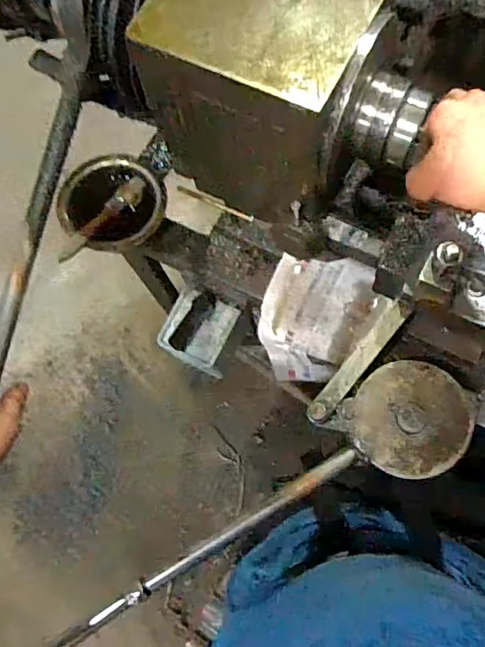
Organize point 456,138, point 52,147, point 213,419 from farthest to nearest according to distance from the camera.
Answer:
1. point 213,419
2. point 52,147
3. point 456,138

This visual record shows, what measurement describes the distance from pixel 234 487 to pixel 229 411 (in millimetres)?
198

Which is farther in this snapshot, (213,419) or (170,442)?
(170,442)

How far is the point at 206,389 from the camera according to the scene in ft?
4.388

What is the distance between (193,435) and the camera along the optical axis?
134.0 centimetres

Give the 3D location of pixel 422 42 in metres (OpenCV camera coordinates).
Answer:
(0.236, -0.367, 0.661)

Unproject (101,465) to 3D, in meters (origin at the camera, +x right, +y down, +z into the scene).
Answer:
(-0.386, 0.393, 1.411)

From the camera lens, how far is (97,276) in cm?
147.0

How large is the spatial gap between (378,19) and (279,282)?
1.026 feet

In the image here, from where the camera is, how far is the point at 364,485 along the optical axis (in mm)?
598

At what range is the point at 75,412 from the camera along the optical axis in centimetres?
141.2

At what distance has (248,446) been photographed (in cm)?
133.1

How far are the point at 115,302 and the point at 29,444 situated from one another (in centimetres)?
44.0

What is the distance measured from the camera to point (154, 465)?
57.40 inches

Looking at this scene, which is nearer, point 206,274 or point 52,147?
point 52,147

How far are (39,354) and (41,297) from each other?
6.16 inches

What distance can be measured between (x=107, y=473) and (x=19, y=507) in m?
0.226

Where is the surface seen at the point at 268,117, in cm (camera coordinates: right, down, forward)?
(2.2, -16.7, 41.9)

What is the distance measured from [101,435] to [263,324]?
0.894 m

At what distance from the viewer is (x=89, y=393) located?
142.8 centimetres

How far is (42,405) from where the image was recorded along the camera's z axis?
1379 millimetres

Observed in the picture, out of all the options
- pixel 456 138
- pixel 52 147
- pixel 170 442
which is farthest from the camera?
pixel 170 442

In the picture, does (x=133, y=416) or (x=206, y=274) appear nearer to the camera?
(x=206, y=274)
